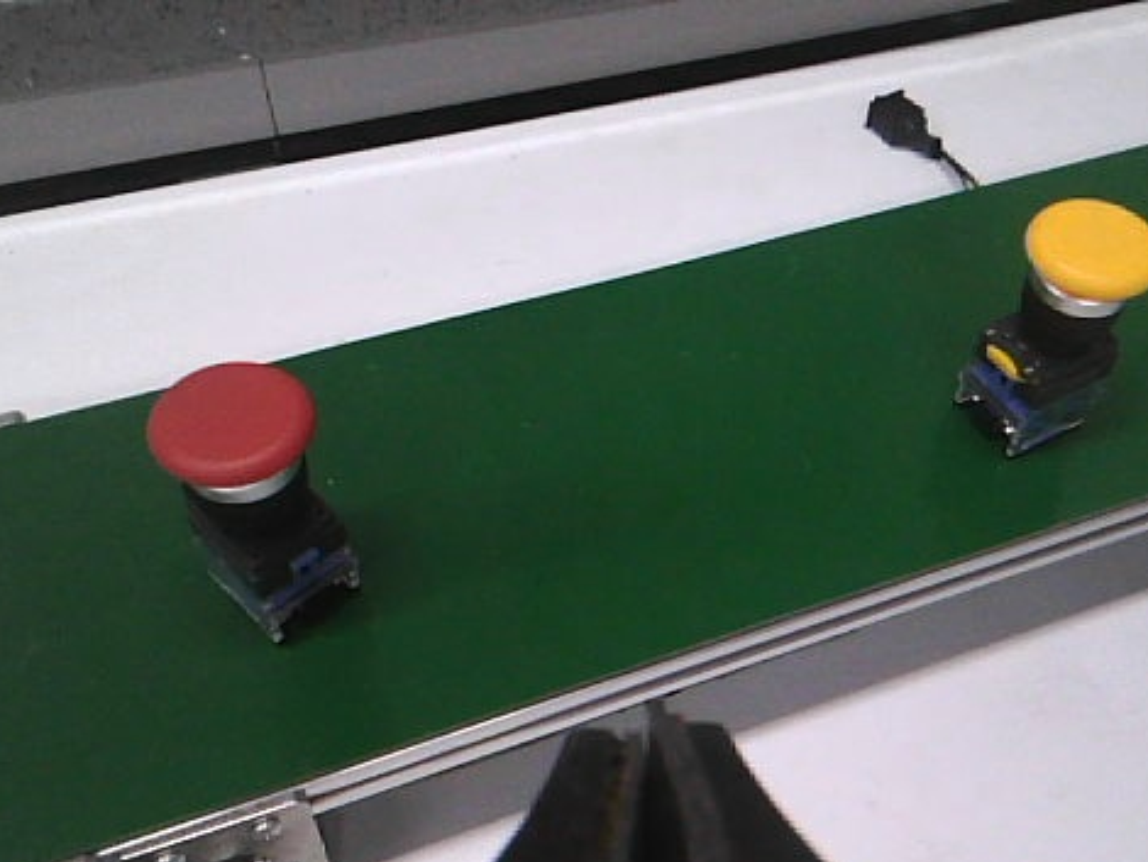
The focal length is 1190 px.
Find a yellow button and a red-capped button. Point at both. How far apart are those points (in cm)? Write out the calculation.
Yellow button: pixel (1095, 250), depth ~ 32.9 cm
Red-capped button: pixel (233, 426), depth ~ 28.0 cm
Offset in the image plane ~ 22.6 cm
Depth offset = 32.9 - 28.0 = 4.9 cm
Straight-line distance = sqrt(offset in the image plane**2 + depth offset**2) = sqrt(22.6**2 + 4.9**2) = 23.1 cm
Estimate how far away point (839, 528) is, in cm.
36.7
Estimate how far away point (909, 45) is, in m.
0.633
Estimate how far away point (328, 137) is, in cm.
55.5
